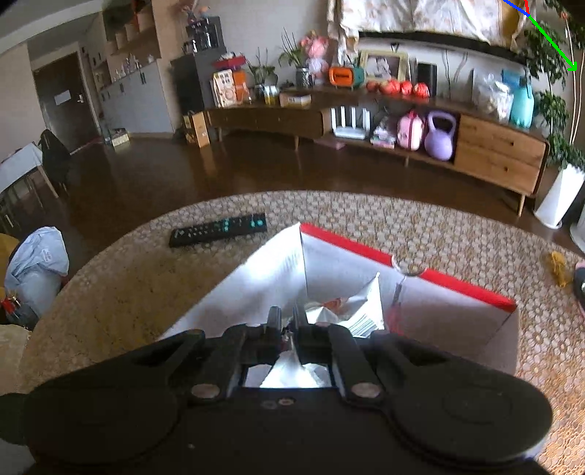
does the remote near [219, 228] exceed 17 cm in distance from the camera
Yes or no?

Yes

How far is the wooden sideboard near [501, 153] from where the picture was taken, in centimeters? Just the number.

97.7

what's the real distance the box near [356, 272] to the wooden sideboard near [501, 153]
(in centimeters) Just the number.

132.9

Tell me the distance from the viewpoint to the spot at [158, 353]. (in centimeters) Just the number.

6.7

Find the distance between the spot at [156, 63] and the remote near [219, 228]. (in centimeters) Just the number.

275.5

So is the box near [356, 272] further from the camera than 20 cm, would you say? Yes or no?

Yes

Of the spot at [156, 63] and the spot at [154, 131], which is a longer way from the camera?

spot at [154, 131]

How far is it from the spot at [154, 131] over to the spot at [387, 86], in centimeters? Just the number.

270.8

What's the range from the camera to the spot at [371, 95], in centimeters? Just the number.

130.6

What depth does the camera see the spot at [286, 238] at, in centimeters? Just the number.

24.3

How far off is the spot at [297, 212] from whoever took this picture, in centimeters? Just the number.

44.8

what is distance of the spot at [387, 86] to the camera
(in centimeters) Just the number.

124.0

